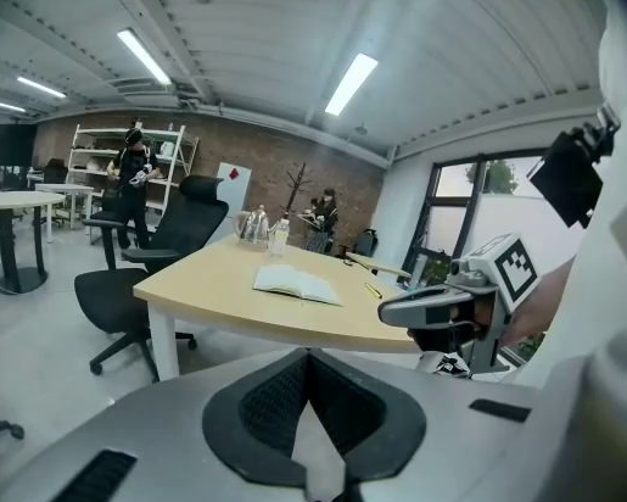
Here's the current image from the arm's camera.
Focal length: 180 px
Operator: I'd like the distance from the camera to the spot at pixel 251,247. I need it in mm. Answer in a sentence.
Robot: Relative to the camera, the spot at pixel 251,247 sits at a depth of 922 mm.
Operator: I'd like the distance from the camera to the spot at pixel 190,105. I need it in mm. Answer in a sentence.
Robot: Relative to the camera, the spot at pixel 190,105 sits at a depth of 2565 mm.
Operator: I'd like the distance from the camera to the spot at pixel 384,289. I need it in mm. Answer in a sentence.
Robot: Relative to the camera, the spot at pixel 384,289 sits at a depth of 914 mm.
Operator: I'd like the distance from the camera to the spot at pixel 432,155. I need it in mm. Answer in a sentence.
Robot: Relative to the camera, the spot at pixel 432,155 sits at a depth of 2700 mm.
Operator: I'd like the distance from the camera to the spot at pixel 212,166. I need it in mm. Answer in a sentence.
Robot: Relative to the camera, the spot at pixel 212,166 sits at a depth of 3185 mm.
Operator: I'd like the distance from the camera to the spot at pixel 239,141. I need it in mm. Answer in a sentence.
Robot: Relative to the camera, the spot at pixel 239,141 sits at a depth of 3192 mm.
